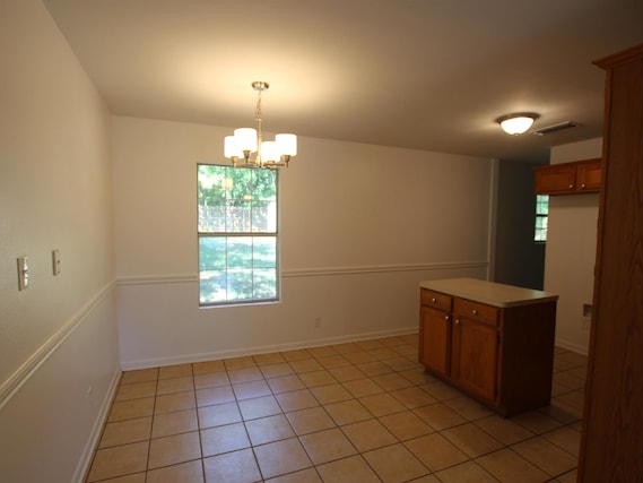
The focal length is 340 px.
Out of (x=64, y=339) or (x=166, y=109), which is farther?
(x=166, y=109)

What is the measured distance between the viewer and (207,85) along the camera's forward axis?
2.41 metres

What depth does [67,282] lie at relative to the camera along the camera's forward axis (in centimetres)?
176

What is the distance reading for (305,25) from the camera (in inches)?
66.2

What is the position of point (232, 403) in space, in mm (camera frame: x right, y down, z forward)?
(-716, 1297, 2717)

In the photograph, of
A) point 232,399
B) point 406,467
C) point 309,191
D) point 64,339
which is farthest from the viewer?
point 309,191

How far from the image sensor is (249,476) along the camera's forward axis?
1925 mm

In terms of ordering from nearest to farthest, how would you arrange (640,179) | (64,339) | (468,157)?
(640,179) < (64,339) < (468,157)

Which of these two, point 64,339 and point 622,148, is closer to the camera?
point 622,148

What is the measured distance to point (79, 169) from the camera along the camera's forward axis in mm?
2063

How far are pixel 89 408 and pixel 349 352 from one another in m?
2.48

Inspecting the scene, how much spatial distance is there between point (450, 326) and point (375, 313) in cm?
152

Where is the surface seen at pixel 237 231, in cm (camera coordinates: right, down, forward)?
(-91, -11, 368)

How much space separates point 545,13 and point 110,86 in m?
2.71

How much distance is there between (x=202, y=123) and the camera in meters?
3.37

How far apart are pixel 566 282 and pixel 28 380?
4.87 metres

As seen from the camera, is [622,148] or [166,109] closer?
[622,148]

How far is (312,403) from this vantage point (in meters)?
2.72

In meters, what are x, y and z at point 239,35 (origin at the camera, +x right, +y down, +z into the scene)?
(-0.43, -1.08, 1.77)

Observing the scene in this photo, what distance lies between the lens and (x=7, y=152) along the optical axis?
119 centimetres

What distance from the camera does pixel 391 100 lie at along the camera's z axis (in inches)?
105

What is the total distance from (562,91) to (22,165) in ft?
10.5

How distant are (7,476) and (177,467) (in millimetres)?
1065
